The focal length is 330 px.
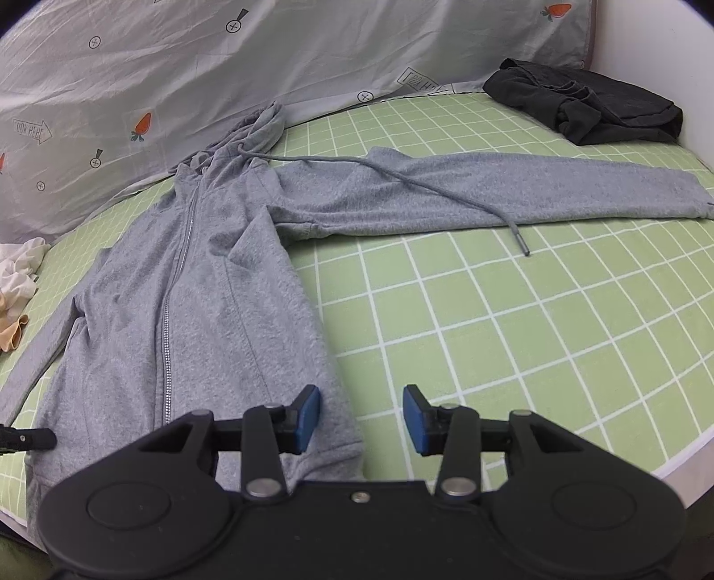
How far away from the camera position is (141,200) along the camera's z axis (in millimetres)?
513

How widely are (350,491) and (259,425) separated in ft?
0.116

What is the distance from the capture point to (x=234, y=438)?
0.084m

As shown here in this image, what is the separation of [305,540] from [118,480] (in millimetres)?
40

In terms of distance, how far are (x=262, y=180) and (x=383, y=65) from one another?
360 millimetres

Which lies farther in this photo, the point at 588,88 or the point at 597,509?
the point at 588,88

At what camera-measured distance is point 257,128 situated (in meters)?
0.467

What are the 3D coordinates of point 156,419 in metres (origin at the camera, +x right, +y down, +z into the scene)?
(-0.138, 0.073, 0.180)

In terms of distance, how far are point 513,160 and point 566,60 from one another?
1.495 feet

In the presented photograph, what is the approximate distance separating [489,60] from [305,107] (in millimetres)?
369

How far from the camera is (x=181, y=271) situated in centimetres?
29.5

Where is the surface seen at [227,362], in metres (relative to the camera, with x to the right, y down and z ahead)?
(-0.085, 0.033, 0.193)

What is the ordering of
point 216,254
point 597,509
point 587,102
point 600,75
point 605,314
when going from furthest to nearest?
point 600,75 > point 587,102 > point 216,254 > point 605,314 > point 597,509

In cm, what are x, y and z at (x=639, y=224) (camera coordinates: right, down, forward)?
(26.9, -8.3, 23.4)

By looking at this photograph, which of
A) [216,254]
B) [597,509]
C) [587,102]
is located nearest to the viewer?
[597,509]

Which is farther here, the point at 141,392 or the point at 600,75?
the point at 600,75

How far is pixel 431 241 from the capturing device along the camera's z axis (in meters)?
0.267

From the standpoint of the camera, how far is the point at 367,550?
0.041m

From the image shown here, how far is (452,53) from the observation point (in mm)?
458

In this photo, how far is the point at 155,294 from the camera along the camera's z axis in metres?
0.275

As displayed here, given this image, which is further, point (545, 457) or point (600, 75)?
point (600, 75)

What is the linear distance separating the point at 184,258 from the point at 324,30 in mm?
476

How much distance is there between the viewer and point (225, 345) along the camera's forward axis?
0.683ft
